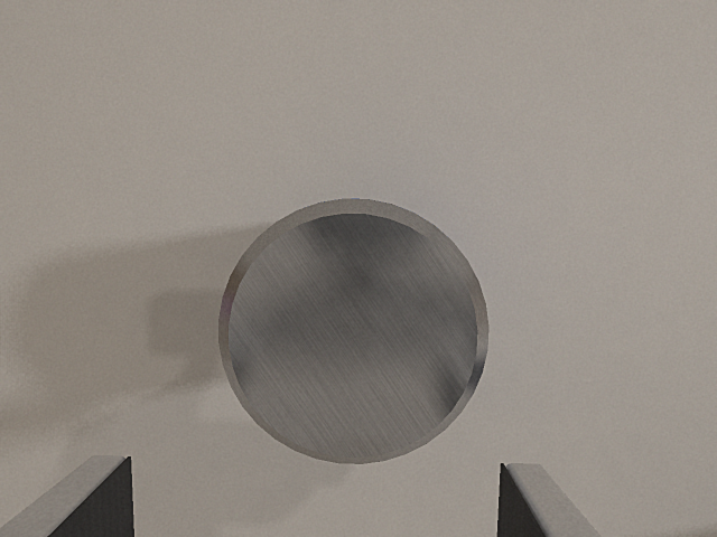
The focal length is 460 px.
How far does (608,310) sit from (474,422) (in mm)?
88

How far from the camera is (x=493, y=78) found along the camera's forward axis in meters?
0.220

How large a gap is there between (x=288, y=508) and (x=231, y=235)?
5.77 inches

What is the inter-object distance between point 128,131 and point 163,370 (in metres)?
0.122

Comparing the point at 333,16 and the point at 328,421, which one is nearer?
the point at 328,421

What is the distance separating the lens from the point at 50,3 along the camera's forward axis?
221 millimetres

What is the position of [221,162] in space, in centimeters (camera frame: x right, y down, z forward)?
(-6.8, -5.2, 22.7)

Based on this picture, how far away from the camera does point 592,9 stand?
0.711 ft

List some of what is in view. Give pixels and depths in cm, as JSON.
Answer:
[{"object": "can", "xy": [353, 331], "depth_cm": 12.1}]

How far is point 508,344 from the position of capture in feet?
0.762

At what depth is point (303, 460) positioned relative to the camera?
0.240 m

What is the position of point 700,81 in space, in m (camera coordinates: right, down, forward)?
(0.163, -0.089, 0.219)

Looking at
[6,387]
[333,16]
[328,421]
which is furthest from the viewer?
[6,387]

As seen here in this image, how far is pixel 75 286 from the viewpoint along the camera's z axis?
0.767 ft

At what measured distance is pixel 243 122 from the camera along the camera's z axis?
0.225m

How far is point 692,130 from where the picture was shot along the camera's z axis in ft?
0.725

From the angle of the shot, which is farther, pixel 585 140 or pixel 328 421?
pixel 585 140

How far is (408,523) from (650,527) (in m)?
0.126
